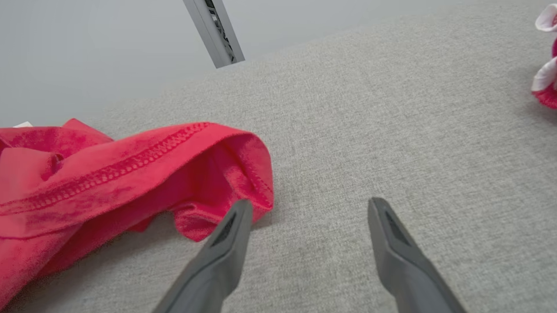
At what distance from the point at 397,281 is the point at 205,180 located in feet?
0.32

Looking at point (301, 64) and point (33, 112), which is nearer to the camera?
point (301, 64)

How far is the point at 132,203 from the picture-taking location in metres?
0.14

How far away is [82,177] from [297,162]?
4.03 inches

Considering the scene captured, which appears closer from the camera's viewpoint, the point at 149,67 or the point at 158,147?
the point at 158,147

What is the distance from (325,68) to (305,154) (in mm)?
116

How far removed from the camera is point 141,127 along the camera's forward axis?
0.27 metres

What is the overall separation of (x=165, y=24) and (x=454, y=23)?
1.682 feet

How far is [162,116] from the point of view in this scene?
0.27 meters

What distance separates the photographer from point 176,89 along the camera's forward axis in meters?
0.33

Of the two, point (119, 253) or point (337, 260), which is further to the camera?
point (119, 253)

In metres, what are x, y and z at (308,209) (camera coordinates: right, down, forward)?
(0.015, 0.027, 0.142)

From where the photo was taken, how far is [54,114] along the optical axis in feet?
2.23

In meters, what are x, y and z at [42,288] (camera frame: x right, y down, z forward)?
(-0.126, 0.071, 0.155)

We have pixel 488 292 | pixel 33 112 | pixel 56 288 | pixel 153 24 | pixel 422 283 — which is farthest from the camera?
pixel 33 112

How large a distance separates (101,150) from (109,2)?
558 mm

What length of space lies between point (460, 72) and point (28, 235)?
0.866 ft

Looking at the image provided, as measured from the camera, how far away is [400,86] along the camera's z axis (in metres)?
0.20

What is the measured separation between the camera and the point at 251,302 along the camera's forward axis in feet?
0.38

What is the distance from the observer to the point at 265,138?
19.6 centimetres

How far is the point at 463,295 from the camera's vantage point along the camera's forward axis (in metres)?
0.10

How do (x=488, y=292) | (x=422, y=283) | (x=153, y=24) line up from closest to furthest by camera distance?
(x=422, y=283)
(x=488, y=292)
(x=153, y=24)

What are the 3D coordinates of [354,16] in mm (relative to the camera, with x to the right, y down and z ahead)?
(151, -277, 580)
